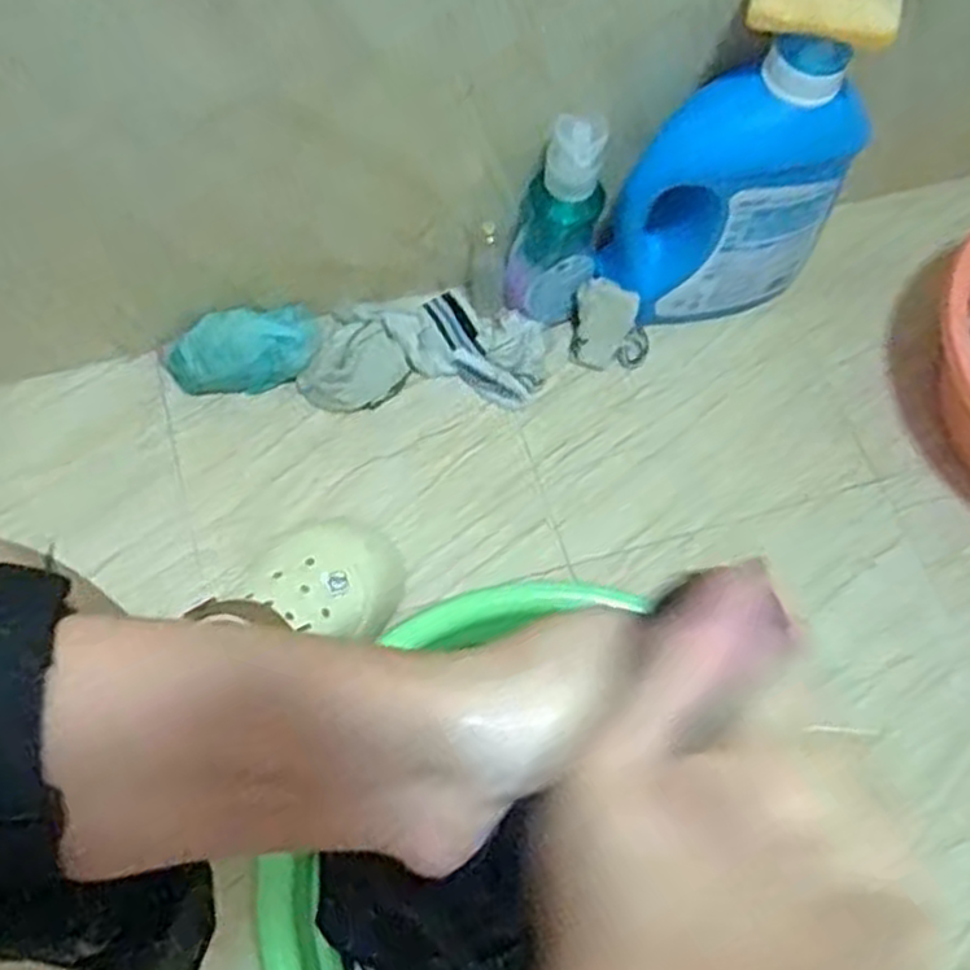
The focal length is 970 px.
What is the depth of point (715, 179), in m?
0.767
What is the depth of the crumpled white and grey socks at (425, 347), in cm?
87.7
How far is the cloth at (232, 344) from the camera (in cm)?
85.2
